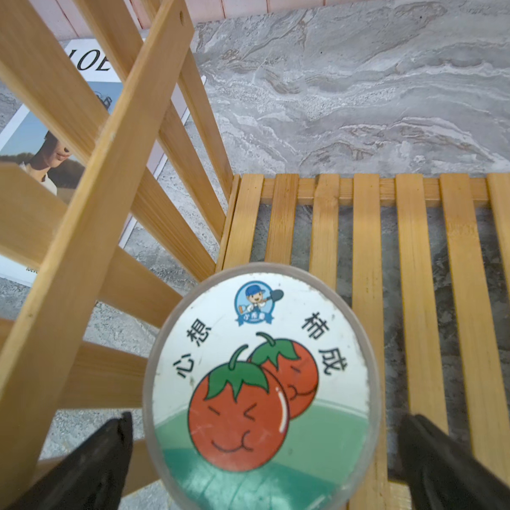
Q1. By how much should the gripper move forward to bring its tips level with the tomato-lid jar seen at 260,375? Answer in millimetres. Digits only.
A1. 6

